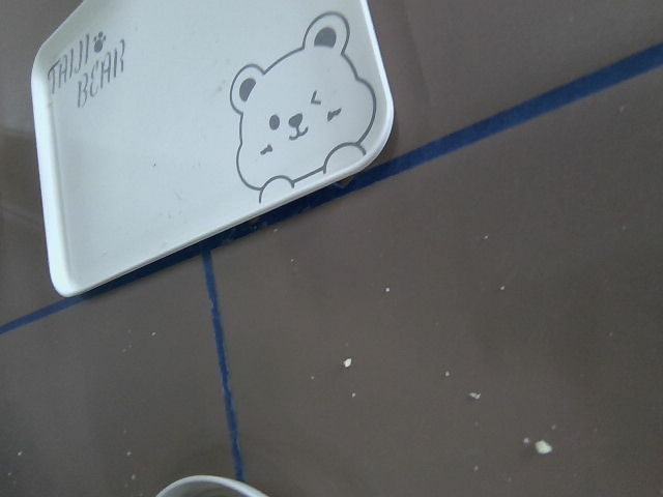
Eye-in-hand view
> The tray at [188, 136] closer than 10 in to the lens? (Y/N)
N.
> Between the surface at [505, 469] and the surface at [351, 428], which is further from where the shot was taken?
The surface at [351, 428].
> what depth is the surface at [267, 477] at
12.8 in.
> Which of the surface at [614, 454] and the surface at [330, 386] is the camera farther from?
The surface at [330, 386].
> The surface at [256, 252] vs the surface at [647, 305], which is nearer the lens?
The surface at [647, 305].
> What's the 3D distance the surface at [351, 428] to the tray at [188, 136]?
10.0 in.
